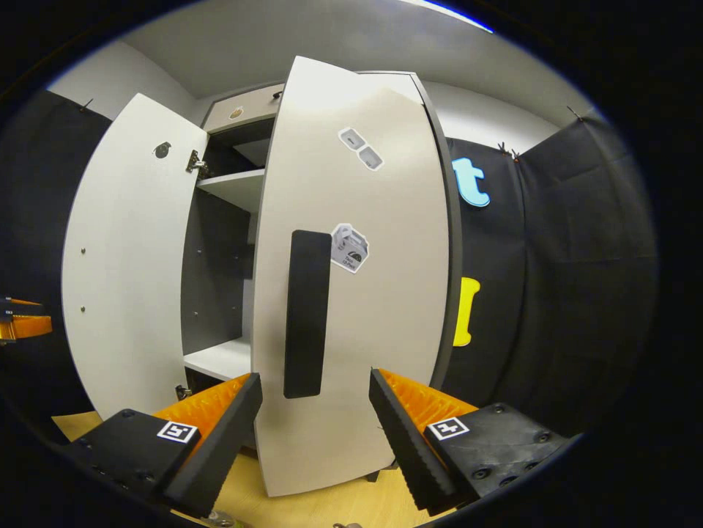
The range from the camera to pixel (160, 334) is 304 mm.
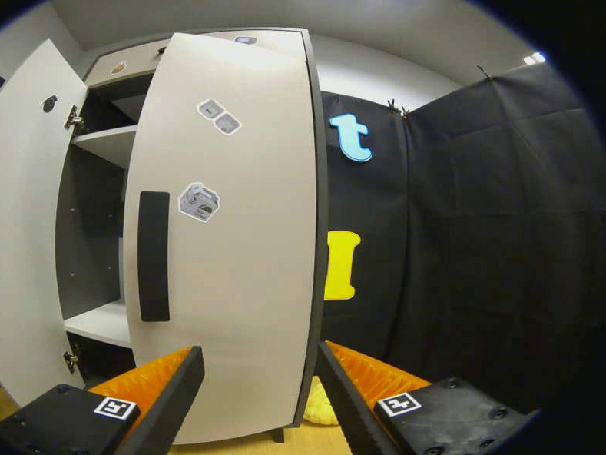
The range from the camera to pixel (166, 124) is 287 mm.
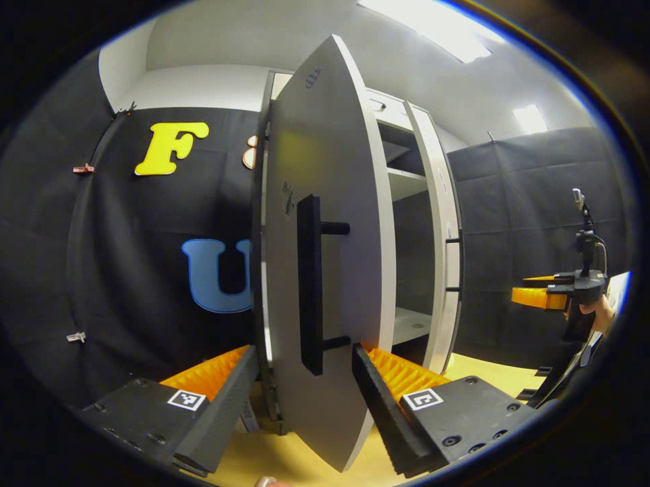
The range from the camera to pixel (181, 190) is 654 mm.
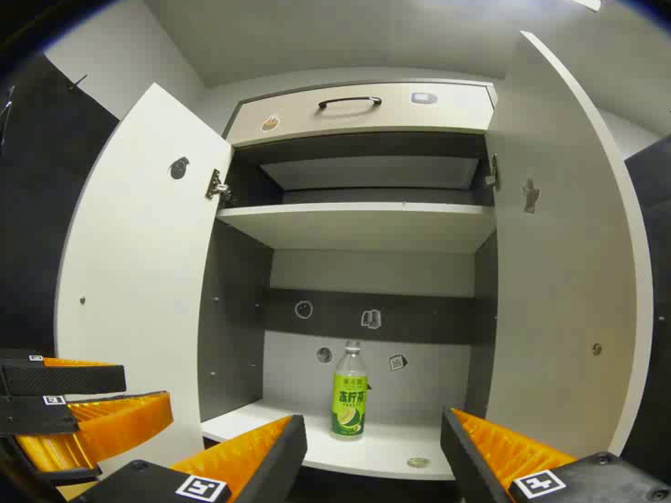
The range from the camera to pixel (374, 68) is 1337 mm.
